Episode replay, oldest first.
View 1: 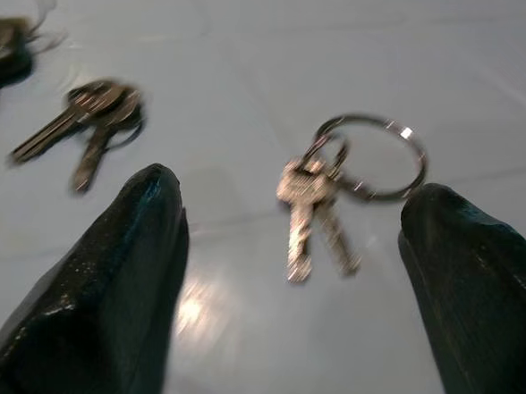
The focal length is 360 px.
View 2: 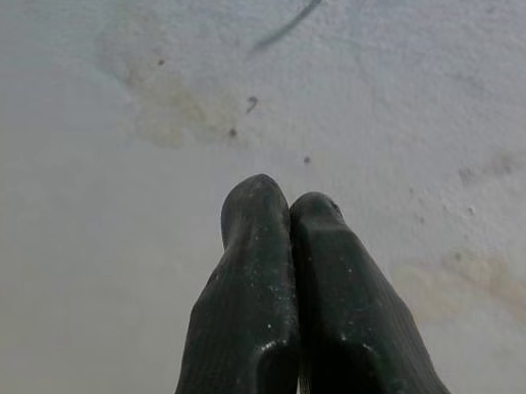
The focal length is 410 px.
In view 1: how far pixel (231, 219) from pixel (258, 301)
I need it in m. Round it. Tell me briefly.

Approximately 0.03 meters.

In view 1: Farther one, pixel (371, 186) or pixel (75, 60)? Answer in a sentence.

Pixel (75, 60) lies farther out.

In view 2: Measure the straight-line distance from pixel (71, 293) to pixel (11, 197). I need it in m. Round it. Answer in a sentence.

They're about 0.10 meters apart.

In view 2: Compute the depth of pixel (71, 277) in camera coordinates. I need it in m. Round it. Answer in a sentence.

I'd say 0.38 meters.

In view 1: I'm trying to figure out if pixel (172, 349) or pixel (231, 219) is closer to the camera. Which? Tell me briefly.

Closer: pixel (172, 349)

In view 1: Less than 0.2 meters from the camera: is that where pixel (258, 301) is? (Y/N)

Y

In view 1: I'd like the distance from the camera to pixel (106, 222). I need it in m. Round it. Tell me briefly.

Looks like 0.07 meters.

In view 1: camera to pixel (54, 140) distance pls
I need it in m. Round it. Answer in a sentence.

I'd estimate 0.12 meters.

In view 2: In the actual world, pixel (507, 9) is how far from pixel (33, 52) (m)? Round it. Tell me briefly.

0.32 meters

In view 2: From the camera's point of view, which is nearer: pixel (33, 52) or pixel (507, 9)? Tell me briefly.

Pixel (507, 9), it seems.

